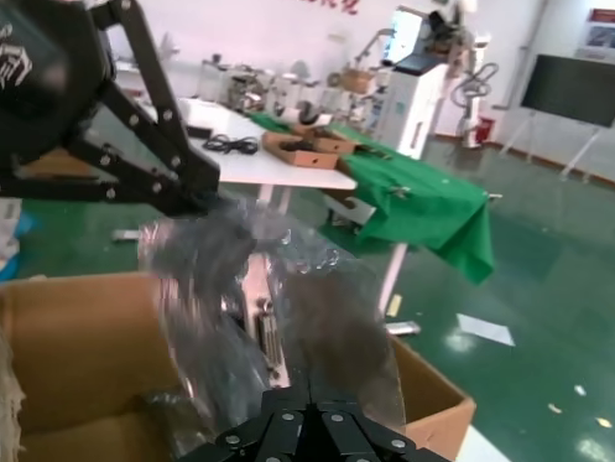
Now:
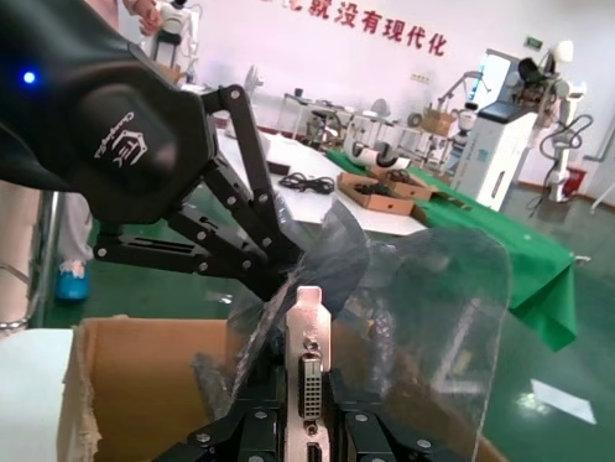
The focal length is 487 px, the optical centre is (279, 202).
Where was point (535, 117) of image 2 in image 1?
[445, 68]
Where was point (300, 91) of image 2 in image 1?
[217, 56]
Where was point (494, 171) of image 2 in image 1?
[412, 122]
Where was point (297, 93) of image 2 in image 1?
[215, 59]
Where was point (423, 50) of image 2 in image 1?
[337, 9]
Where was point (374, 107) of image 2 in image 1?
[293, 69]
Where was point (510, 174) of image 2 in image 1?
[427, 124]
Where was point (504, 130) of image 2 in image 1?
[418, 82]
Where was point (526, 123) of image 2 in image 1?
[438, 74]
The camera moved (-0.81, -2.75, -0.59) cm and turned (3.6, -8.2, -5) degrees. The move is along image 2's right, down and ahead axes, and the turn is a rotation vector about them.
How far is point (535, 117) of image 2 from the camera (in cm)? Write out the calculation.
In image 1: (445, 68)
Lens distortion: small
With the camera's turn undone = (445, 68) rotated by (-3.6, 8.2, 5) degrees = (535, 112)
Parallax in y = 112 - 117 = -5 px, too small to triangulate
Depth ≈ 290.1 cm
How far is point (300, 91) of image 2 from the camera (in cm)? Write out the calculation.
In image 1: (217, 56)
Lens distortion: small
With the camera's turn undone = (217, 56) rotated by (-3.6, 8.2, 5) degrees = (299, 88)
Parallax in y = 88 - 91 = -3 px, too small to triangulate
Depth ≈ 615.4 cm
